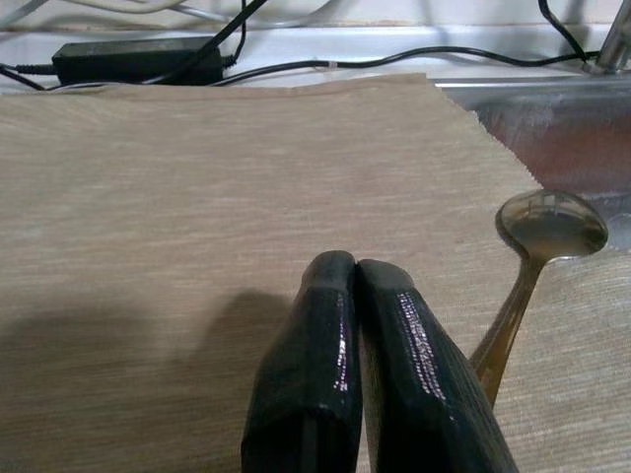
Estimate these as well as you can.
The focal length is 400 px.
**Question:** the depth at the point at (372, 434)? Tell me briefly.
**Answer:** Maybe 7.0 centimetres.

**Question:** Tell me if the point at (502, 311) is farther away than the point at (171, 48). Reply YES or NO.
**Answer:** NO

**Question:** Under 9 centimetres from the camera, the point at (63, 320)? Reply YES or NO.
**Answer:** NO

